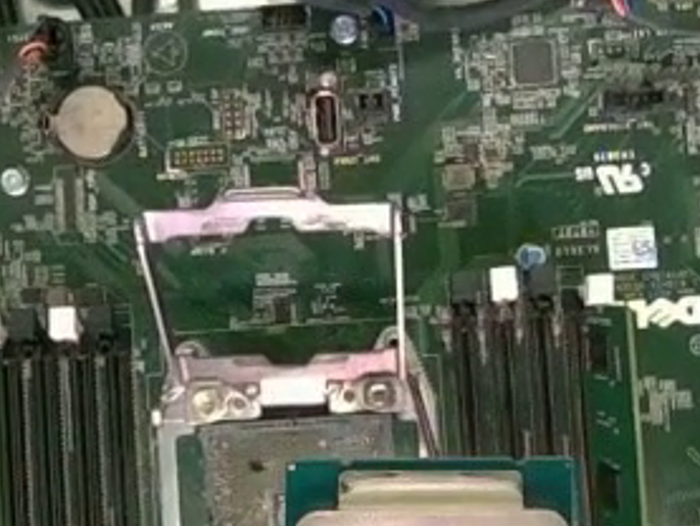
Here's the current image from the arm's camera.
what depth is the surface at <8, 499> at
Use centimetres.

27.5 centimetres.

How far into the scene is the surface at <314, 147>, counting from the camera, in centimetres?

27.7 centimetres.

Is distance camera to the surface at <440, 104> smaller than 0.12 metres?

No.

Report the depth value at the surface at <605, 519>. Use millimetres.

257 millimetres.

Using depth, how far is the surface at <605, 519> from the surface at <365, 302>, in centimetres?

8.3 centimetres.

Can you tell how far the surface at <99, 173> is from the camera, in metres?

0.279 metres.

